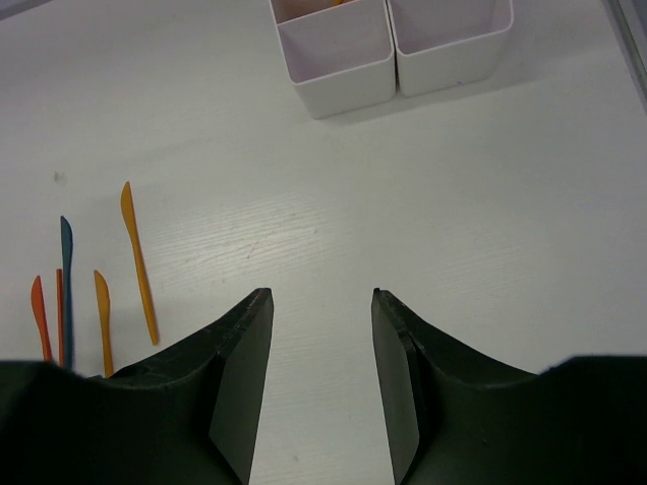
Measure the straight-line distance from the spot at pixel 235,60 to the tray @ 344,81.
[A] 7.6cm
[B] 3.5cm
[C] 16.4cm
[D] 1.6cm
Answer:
C
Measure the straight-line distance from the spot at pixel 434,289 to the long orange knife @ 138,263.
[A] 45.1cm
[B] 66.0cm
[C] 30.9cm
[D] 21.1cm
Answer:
C
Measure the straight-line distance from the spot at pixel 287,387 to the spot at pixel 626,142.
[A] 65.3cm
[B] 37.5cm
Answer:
B
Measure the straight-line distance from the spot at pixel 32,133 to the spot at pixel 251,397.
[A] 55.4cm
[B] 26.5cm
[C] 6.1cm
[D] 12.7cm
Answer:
A
